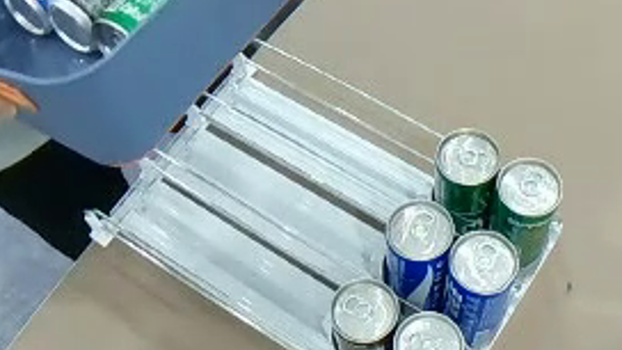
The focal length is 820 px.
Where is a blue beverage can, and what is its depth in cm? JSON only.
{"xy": [417, 232], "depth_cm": 61.5}
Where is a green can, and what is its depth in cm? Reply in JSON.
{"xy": [529, 186], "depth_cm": 62.8}
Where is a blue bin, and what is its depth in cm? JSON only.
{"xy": [108, 106], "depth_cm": 51.3}
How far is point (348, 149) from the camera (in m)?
0.804
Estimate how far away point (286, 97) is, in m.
0.832
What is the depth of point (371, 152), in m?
0.803
